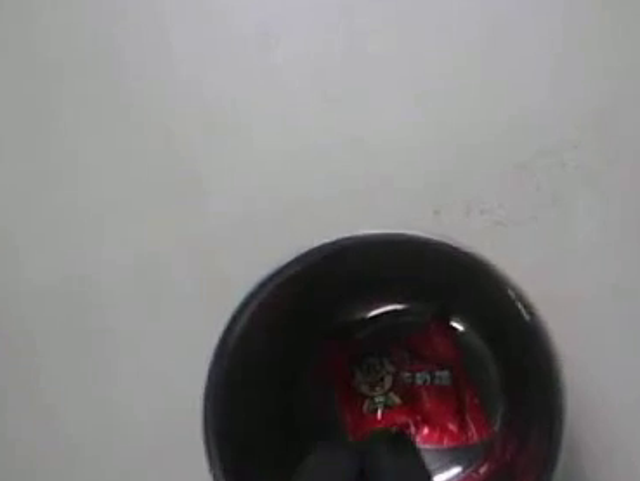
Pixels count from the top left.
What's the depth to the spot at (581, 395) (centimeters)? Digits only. 22.3
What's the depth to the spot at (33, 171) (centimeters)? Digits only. 26.2
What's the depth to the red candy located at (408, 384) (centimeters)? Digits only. 20.8
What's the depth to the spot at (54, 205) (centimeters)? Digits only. 25.9
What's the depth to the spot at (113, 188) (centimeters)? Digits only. 25.6
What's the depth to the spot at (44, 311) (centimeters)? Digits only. 25.4
